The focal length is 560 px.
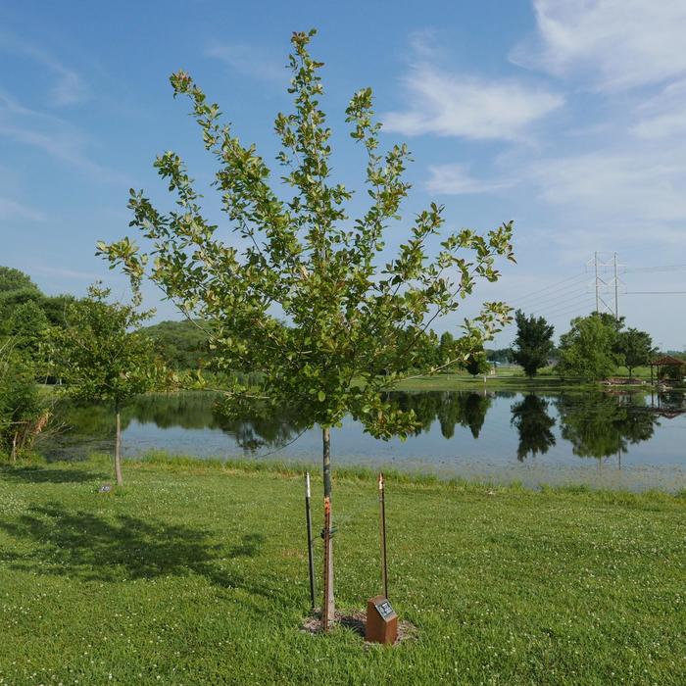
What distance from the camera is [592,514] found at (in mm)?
13992

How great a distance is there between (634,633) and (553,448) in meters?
27.0

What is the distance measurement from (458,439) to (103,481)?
22.7 meters

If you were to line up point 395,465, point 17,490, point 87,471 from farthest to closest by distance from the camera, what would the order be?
point 395,465
point 87,471
point 17,490

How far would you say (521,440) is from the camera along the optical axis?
115 feet

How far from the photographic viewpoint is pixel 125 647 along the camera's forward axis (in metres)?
6.15

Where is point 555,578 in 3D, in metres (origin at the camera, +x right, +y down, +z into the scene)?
(3.21, 3.56, 8.41)

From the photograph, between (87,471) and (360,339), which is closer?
(360,339)

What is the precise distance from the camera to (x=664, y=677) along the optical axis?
5.39m

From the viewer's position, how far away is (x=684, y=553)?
9.64 metres

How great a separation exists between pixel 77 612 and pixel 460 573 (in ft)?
17.8

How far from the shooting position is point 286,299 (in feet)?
21.6

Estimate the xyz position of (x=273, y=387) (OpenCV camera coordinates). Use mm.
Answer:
(-833, 538, 6707)

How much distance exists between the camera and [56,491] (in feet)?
51.7

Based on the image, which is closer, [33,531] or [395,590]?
[395,590]

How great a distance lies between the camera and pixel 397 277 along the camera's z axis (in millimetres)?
6758

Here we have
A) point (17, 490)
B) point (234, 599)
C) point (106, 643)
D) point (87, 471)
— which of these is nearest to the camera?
point (106, 643)

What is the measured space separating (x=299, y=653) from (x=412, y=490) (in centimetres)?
1362

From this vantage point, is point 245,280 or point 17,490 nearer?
point 245,280

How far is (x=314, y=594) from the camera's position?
7.20m

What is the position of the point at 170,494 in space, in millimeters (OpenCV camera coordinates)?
(-4819, 4218, 15500)

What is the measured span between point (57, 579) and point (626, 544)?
9.66 m

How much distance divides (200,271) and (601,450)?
96.5 ft
